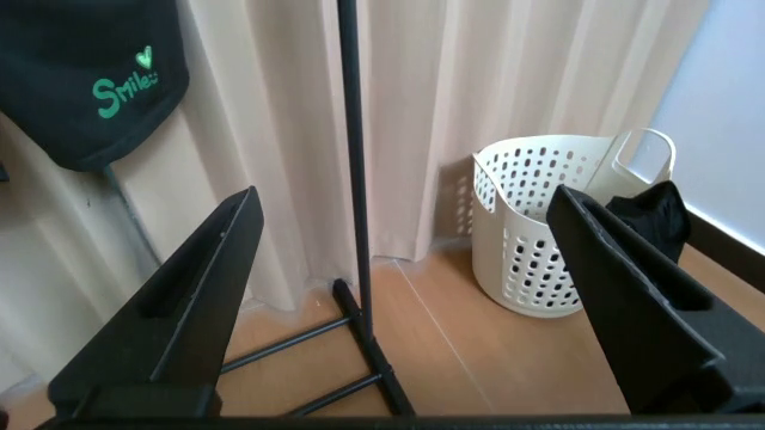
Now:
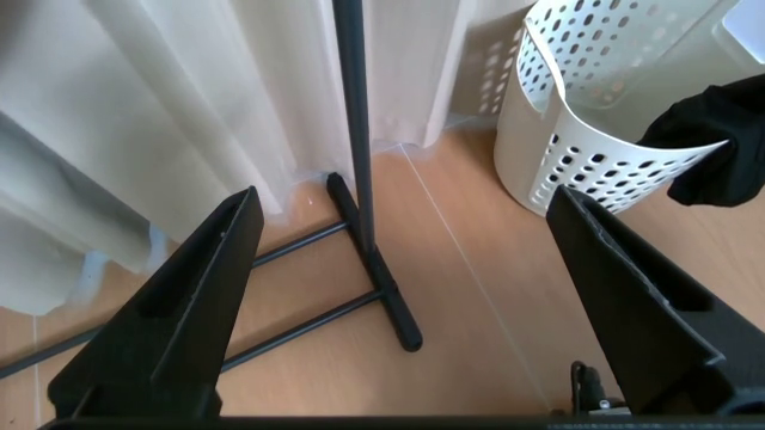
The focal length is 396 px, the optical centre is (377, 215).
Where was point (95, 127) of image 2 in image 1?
[173, 218]
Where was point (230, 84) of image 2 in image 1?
[270, 193]
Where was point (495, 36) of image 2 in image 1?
[461, 172]
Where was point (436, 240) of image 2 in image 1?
[427, 334]
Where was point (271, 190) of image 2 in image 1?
[288, 286]
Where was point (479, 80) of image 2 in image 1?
[454, 207]
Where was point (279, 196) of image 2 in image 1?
[293, 294]
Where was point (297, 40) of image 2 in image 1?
[319, 166]
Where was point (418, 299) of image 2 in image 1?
[412, 384]
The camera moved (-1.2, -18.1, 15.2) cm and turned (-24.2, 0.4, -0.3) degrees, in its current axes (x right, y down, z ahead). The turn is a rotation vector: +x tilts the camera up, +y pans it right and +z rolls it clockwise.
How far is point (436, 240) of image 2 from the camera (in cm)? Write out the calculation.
Match in image 1: (427, 334)
Lens distortion: small
Without the rotation = (427, 334) rotated by (24.2, -0.4, 0.3) degrees = (422, 163)
Parallax in y = 163 - 240 = -77 px
Pixels from centre = 163 - 215 = -52 px
Depth = (focal length * move down - pixels from centre * move ahead) / parallax = (396 * (-18.1) - (-52) * 15.2) / (-77) = (-7167.6 - (-790.4)) / (-77) = -6377.2 / (-77) = 82.8 cm
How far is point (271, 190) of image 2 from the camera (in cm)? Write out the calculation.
Match in image 1: (288, 286)
Lens distortion: small
Without the rotation = (288, 286) rotated by (24.2, -0.4, 0.3) degrees = (284, 115)
Parallax in y = 115 - 190 = -75 px
Pixels from centre = 115 - 215 = -100 px
Depth = (focal length * move down - pixels from centre * move ahead) / parallax = (396 * (-18.1) - (-100) * 15.2) / (-75) = (-7167.6 - (-1520)) / (-75) = -5647.6 / (-75) = 75.3 cm
